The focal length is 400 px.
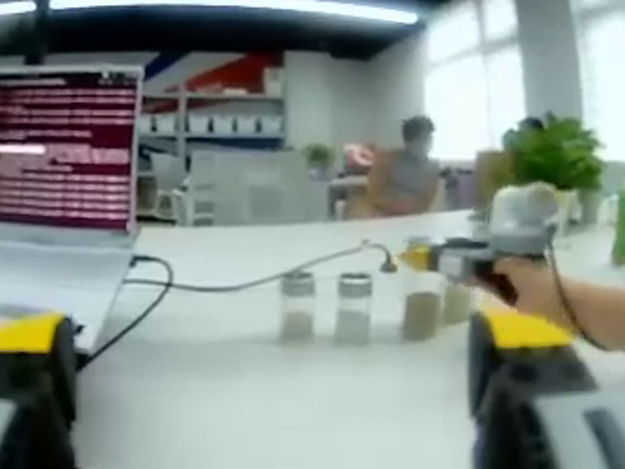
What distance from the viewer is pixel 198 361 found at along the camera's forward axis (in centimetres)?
44.1

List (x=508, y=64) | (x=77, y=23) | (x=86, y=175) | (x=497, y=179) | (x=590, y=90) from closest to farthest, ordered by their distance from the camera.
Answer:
(x=86, y=175), (x=497, y=179), (x=590, y=90), (x=508, y=64), (x=77, y=23)

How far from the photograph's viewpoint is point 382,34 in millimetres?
5037

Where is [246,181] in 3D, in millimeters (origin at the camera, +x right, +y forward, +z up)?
(-299, 1729, 238)

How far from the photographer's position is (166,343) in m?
0.477

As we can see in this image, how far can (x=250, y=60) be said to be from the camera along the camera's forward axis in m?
5.180

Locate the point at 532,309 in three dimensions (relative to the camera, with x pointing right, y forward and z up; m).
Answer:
(0.236, 0.367, -0.093)

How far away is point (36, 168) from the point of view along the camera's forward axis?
0.412 metres

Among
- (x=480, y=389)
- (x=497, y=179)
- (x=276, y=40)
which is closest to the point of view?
(x=480, y=389)

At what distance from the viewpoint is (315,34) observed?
204.37 inches

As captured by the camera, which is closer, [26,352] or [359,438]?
[26,352]

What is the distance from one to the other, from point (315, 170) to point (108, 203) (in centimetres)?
311.7

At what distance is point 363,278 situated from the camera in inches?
19.97

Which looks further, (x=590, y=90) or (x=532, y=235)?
(x=590, y=90)

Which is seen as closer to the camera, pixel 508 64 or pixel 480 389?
pixel 480 389

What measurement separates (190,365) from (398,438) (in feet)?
0.821

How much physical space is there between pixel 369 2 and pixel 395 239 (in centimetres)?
383.8

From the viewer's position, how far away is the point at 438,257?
1.449ft

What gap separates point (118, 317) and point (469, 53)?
4.054 metres

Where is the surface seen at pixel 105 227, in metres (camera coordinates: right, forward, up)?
(-0.261, 0.443, -0.002)

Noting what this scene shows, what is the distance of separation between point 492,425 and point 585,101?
10.259 ft

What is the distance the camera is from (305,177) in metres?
1.782

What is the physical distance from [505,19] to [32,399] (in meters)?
3.937
